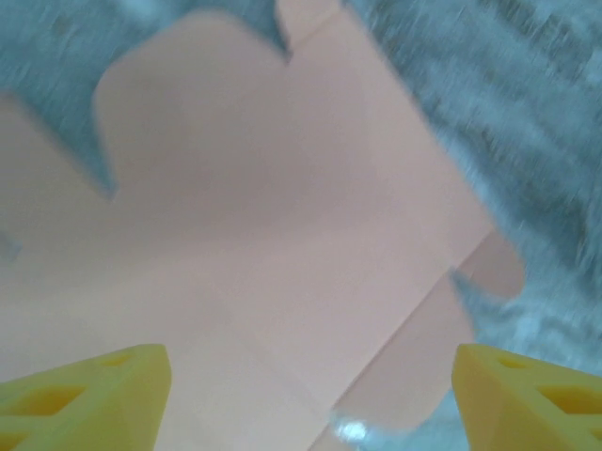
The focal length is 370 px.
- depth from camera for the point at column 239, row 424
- 0.164 metres.
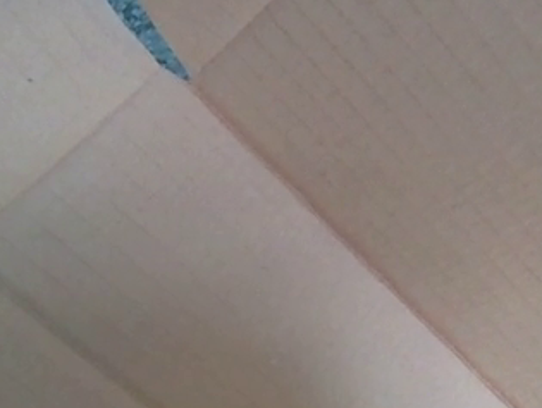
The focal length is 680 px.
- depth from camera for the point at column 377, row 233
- 0.108 metres.
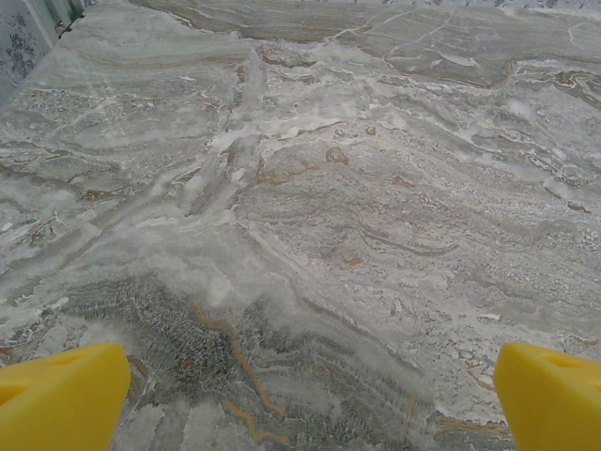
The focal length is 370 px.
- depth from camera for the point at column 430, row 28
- 0.329 metres.
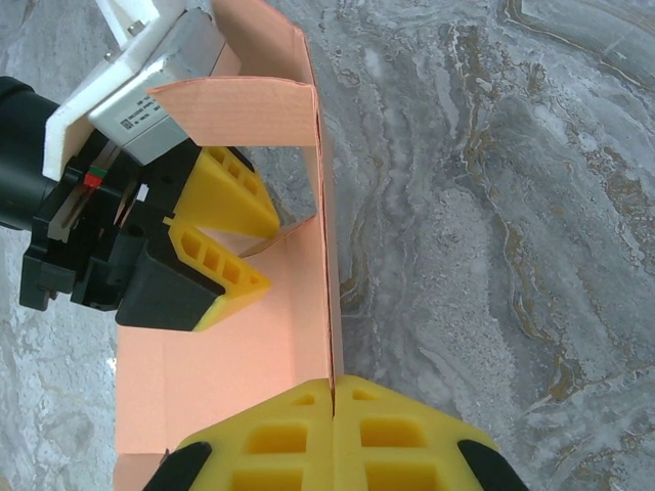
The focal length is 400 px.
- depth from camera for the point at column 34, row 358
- 0.309 metres.
